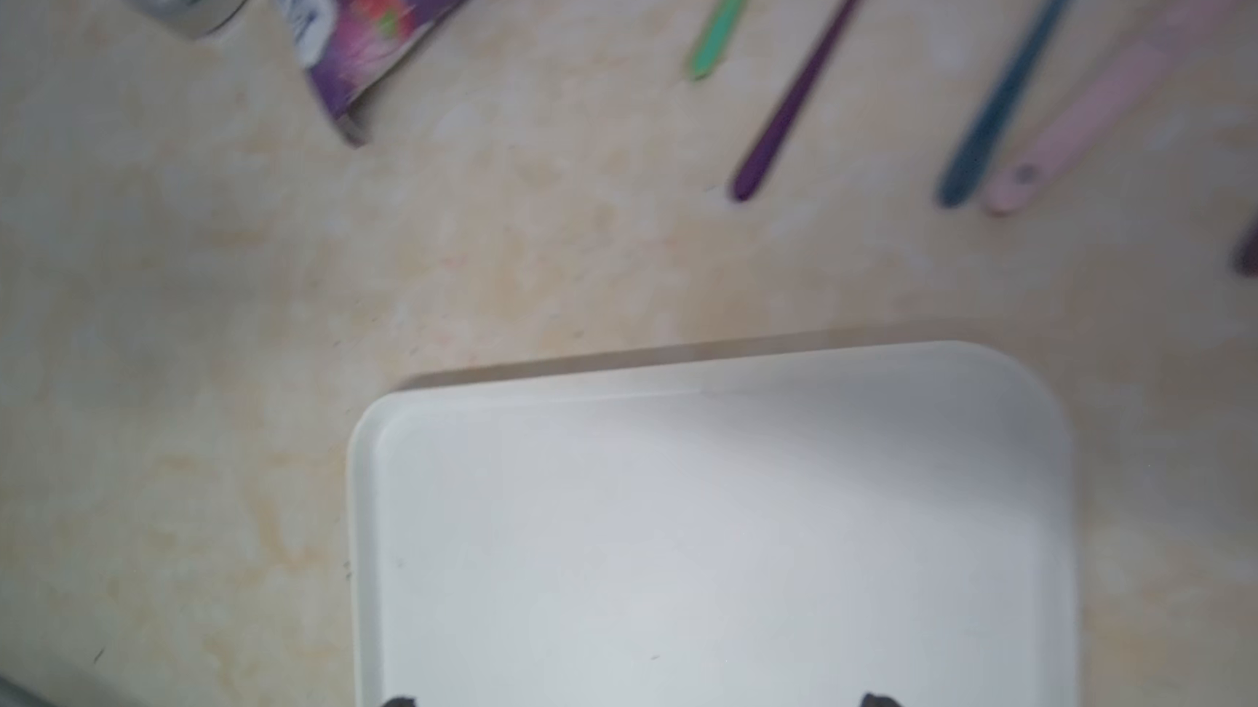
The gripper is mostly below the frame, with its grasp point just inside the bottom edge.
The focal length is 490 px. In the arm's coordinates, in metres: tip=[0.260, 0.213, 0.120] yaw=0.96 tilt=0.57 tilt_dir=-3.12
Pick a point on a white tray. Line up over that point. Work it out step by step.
White tray: at (709, 495)
Spot straight below the gripper: (757, 548)
Gap right in the picture: about -0.020 m
Gap up in the picture: about 0.018 m
Picture right, in the arm's axes = (cos(yaw), sin(yaw)) = (cos(0.96), sin(0.96)) = (0.574, 0.819)
Picture up, in the arm's axes = (-sin(yaw), cos(yaw)) = (-0.819, 0.574)
Move = gap right * picture right + gap up * picture up = -0.020 * (0.574, 0.819) + 0.018 * (-0.819, 0.574) = (-0.026, -0.006) m
Goal = tip + move = (0.260, 0.213) + (-0.026, -0.006) = (0.234, 0.207) m
Distance to move = sqrt((-0.026)^2 + (-0.006)^2) = 0.027 m
Lined up before moving (within 0.02 m)? 0.027 >= 0.02, so no
